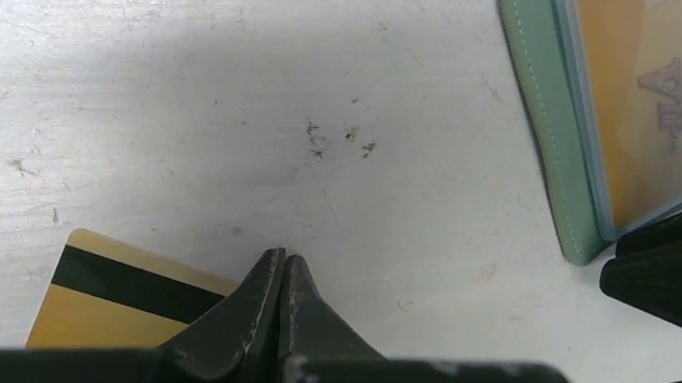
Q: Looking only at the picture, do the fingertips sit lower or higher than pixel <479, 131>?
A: In the picture, the fingertips appear lower than pixel <479, 131>.
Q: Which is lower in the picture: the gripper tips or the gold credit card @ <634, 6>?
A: In the picture, the gripper tips appear lower than the gold credit card @ <634, 6>.
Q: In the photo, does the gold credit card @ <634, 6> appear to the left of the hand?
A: no
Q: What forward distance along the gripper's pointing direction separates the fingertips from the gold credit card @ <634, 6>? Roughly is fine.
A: In the gripper's forward direction, the gap from the tips to the gold credit card @ <634, 6> measures 6 cm.
